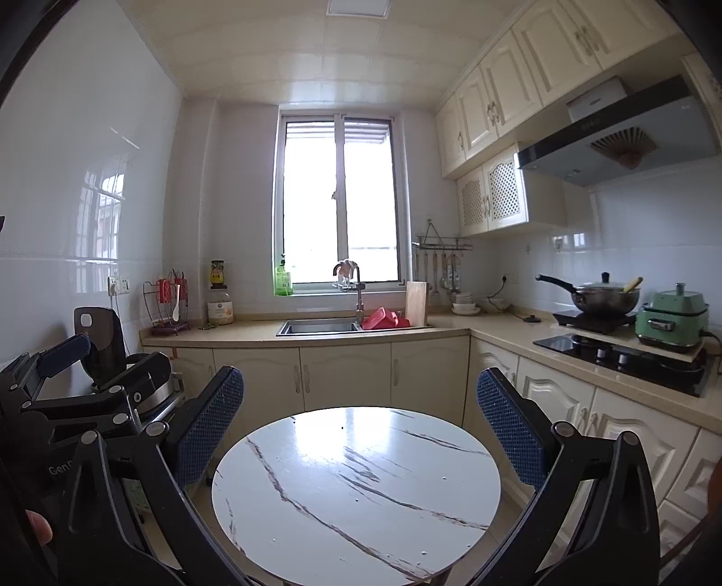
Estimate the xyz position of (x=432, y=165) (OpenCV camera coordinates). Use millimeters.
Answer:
(524, -892, 1795)

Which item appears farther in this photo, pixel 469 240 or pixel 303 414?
pixel 469 240

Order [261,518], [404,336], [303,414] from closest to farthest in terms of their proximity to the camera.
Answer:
[261,518]
[303,414]
[404,336]

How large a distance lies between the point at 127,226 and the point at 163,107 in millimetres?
829

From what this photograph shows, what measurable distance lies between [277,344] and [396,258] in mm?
1066

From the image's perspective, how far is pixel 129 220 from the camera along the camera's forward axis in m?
1.02

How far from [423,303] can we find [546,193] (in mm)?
899

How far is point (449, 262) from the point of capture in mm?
1853

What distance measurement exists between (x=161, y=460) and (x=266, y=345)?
1.21 m

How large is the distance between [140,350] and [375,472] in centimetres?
129.0

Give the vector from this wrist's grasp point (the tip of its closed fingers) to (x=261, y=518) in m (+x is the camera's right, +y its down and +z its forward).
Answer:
(-0.160, 0.334, 0.188)

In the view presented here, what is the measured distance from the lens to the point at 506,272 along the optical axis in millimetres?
1763

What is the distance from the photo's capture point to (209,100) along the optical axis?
1.41m

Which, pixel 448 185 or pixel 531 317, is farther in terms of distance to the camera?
pixel 448 185

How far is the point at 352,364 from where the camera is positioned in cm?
123.9

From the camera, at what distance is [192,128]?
1.41 meters

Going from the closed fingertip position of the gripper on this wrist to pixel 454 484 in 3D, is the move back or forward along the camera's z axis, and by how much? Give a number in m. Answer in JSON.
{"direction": "forward", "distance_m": 0.263}

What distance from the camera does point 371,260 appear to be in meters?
1.90

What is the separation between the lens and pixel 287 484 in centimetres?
41.3

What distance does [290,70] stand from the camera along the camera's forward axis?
50.49 inches

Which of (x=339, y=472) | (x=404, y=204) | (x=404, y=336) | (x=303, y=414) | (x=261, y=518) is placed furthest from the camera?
(x=404, y=204)

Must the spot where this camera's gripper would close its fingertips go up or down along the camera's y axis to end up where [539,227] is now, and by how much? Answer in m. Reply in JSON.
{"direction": "up", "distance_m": 0.381}

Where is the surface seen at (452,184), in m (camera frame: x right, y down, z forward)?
(0.666, -0.762, 1.818)

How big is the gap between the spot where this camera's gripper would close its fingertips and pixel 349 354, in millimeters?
1137

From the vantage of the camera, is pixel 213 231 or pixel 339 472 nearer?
pixel 339 472

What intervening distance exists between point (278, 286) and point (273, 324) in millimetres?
307

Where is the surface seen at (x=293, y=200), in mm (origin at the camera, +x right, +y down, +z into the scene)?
(-450, -611, 1787)
